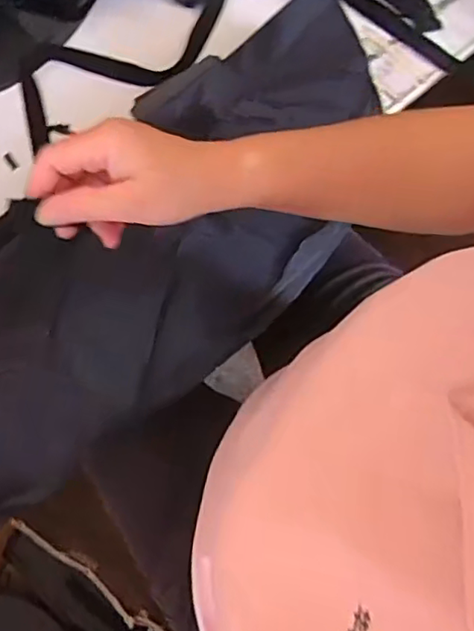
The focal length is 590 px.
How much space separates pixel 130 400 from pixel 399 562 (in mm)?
302

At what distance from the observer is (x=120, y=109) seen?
0.548 metres

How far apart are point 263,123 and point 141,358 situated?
231mm

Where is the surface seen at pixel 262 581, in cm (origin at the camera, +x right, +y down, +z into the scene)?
(0.7, 11.1, 27.2)

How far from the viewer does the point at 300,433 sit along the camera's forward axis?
1.092 ft

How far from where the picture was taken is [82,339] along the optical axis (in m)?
0.484

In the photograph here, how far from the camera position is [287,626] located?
251 millimetres

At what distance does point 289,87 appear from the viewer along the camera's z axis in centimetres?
51.5

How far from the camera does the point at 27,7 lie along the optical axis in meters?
0.545

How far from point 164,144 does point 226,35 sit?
32.1cm

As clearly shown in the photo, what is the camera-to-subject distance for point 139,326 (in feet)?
1.614

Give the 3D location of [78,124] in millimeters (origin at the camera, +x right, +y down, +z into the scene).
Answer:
(-157, -189, 543)

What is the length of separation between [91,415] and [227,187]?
238mm

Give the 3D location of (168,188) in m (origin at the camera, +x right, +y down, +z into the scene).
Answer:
(-0.043, -0.079, 0.351)

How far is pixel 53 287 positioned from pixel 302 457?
0.854ft

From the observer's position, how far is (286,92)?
0.515m

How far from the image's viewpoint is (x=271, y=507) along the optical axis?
0.304 meters
